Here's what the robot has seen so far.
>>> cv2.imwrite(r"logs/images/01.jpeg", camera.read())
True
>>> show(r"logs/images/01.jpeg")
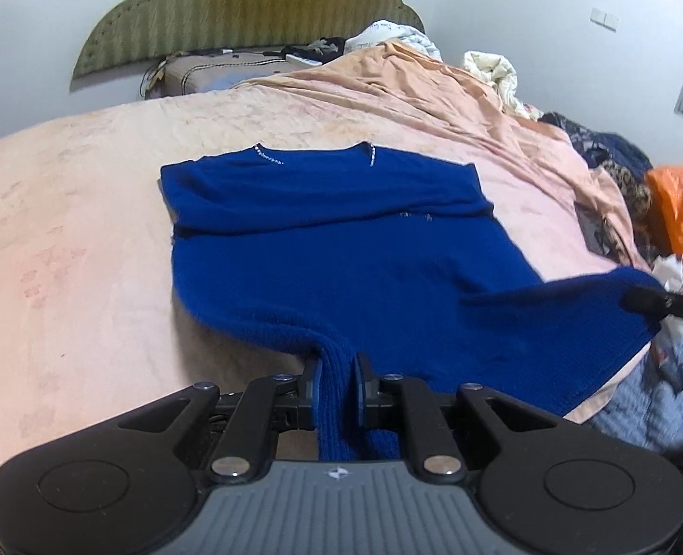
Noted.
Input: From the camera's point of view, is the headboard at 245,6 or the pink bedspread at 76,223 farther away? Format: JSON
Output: {"result": "headboard"}
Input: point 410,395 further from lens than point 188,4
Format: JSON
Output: {"result": false}
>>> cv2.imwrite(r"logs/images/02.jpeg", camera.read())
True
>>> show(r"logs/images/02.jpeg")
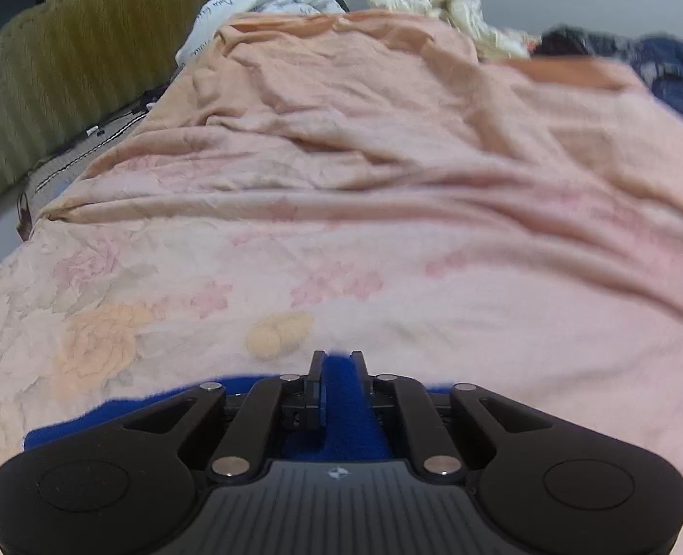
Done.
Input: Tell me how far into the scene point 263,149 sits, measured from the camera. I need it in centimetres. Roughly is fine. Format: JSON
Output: {"result_cm": 32}
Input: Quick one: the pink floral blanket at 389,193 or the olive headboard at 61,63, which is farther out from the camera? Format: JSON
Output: {"result": "olive headboard"}
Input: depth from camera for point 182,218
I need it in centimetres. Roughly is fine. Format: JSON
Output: {"result_cm": 29}
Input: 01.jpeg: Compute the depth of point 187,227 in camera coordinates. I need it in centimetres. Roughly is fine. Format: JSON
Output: {"result_cm": 36}
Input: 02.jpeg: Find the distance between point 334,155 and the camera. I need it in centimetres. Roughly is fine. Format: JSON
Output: {"result_cm": 29}
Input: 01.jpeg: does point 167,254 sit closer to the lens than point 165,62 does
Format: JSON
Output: {"result": true}
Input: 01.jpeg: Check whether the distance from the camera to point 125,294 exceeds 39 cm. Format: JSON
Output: {"result": false}
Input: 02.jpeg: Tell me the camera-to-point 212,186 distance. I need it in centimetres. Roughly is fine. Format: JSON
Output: {"result_cm": 30}
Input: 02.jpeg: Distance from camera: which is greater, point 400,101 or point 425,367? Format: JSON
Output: {"result": "point 400,101"}
